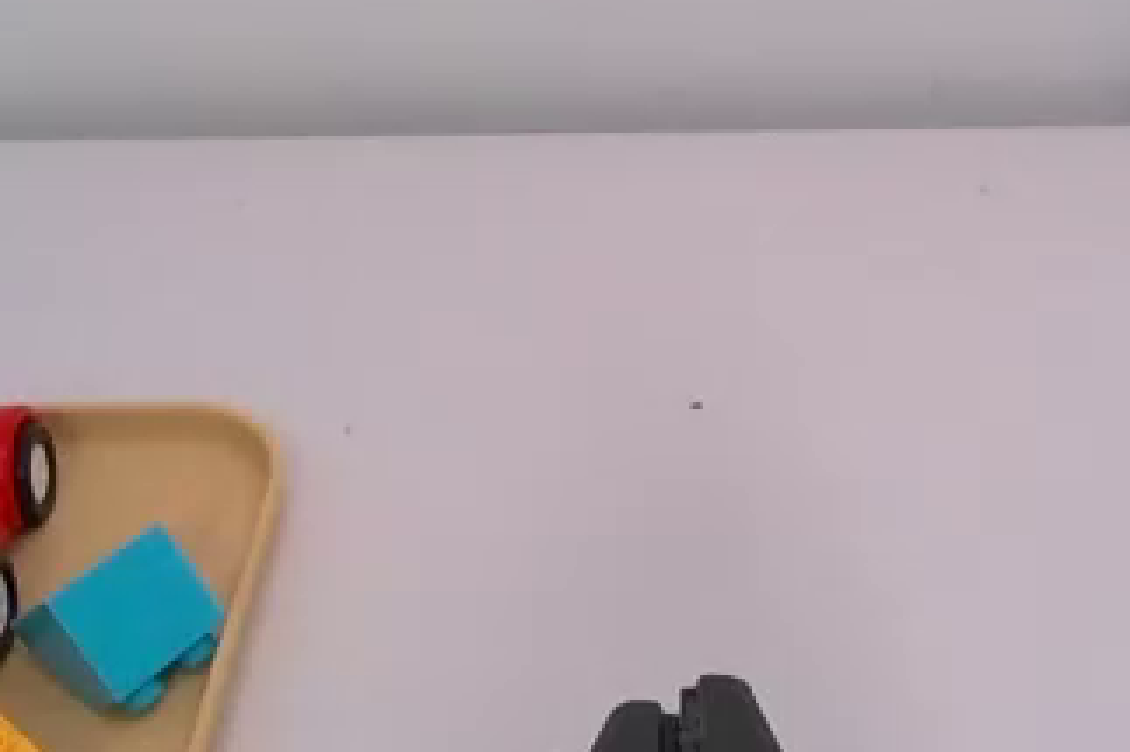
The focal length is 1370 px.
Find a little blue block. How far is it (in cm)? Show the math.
Position in the image: (134, 620)
Opposite edges: (85, 573), (164, 681)
Span in pixels = sqrt((164 - 85)^2 + (681 - 573)^2) = 134 px
True span ≈ 3.1 cm
Depth = focal length * true span / span in pixels = 1370 * 3.1 / 134 = 31.7 cm
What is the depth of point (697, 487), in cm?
38.9
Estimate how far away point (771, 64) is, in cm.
58.3
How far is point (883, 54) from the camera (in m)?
0.58
